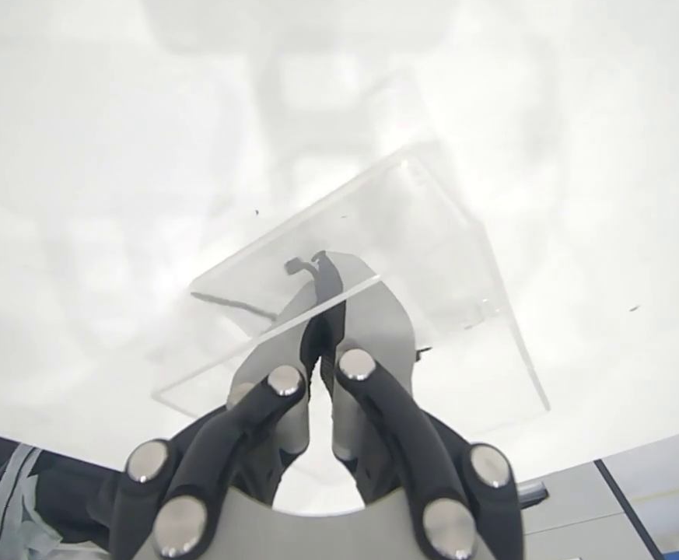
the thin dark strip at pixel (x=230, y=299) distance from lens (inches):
5
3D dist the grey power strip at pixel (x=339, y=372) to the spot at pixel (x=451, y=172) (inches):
grey power strip not visible
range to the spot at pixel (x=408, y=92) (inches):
4
